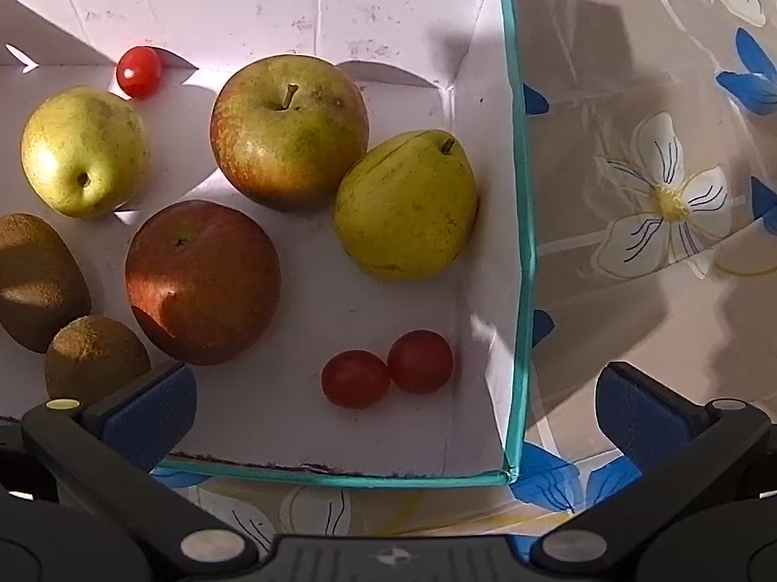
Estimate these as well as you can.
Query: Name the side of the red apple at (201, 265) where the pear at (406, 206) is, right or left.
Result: right
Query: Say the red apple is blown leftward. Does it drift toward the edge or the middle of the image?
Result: the edge
